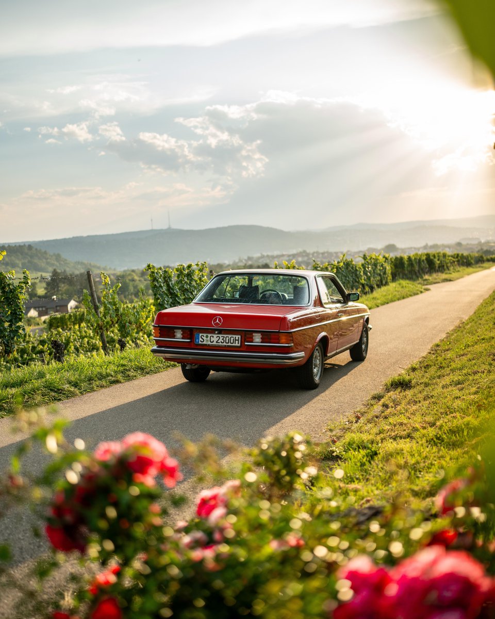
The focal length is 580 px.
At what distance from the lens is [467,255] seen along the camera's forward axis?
6975cm

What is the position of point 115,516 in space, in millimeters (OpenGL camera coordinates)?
(-381, -599, -1691)

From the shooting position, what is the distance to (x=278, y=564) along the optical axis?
1.74 m

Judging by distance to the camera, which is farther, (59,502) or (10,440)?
(10,440)

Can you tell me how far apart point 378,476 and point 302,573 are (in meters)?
2.65

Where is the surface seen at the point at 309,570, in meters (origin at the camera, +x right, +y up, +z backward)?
(0.19, -0.78, -1.75)

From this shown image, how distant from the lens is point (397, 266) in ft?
134

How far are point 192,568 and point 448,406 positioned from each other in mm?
4945

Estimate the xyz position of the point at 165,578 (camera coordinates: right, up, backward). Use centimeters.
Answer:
(-25, -81, -177)

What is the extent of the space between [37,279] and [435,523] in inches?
434

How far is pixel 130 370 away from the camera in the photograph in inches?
371

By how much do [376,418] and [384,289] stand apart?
23255mm

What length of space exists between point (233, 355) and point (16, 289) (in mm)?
5971

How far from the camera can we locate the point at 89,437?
5734mm

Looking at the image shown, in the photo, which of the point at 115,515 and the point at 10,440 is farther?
the point at 10,440

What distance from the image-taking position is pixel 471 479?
5.93 ft

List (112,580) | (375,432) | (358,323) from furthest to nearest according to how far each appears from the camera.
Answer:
1. (358,323)
2. (375,432)
3. (112,580)

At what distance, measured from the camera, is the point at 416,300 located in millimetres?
22750

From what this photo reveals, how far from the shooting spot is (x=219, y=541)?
1880 millimetres

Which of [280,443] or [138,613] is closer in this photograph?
[138,613]

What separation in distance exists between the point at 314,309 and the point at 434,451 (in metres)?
3.58

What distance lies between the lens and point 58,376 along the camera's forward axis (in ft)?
27.6

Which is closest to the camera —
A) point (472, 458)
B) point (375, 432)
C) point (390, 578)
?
point (390, 578)
